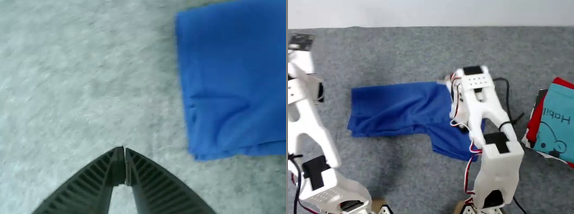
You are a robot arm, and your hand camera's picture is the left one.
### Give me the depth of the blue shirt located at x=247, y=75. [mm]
about 221mm

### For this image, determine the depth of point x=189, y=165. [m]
about 0.247m

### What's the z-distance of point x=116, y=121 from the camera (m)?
about 0.249m

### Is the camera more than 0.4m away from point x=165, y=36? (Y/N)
N

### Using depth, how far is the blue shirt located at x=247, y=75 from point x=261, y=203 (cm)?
about 13.1cm

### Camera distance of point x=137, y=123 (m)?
about 0.247m

